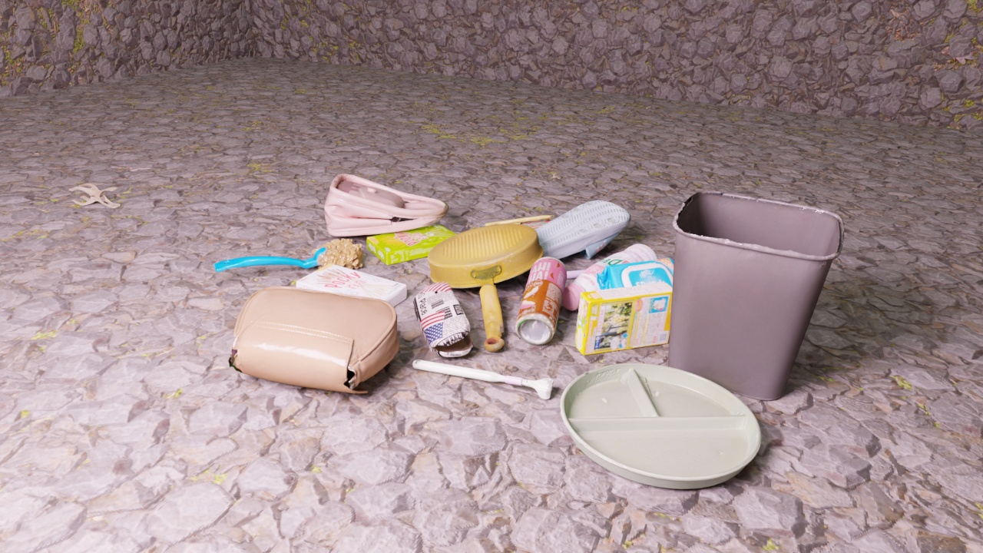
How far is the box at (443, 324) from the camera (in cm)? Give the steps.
Edge pixels: (427, 286), (459, 357)
Real span: about 11.2 cm
Span in the image = sqrt((459 - 427)^2 + (357 - 286)^2) = 78 px
Focal length: about 700 px
Distance = focal length * real span / span in the image = 700 * 11.2 / 78 = 100.5 cm
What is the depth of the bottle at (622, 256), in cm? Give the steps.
Edge pixels: (562, 304), (651, 248)
Real span: about 17.1 cm
Span in the image = sqrt((651 - 562)^2 + (304 - 248)^2) = 105 px
Distance = focal length * real span / span in the image = 700 * 17.1 / 105 = 114.0 cm
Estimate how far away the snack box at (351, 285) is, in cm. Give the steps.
Edge pixels: (301, 278), (406, 297)
Real span: about 16.9 cm
Span in the image = sqrt((406 - 301)^2 + (297 - 278)^2) = 107 px
Distance = focal length * real span / span in the image = 700 * 16.9 / 107 = 110.6 cm
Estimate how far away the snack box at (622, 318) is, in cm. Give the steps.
Edge pixels: (576, 325), (671, 312)
Real span: about 13.5 cm
Span in the image = sqrt((671 - 576)^2 + (325 - 312)^2) = 96 px
Distance = focal length * real span / span in the image = 700 * 13.5 / 96 = 98.4 cm
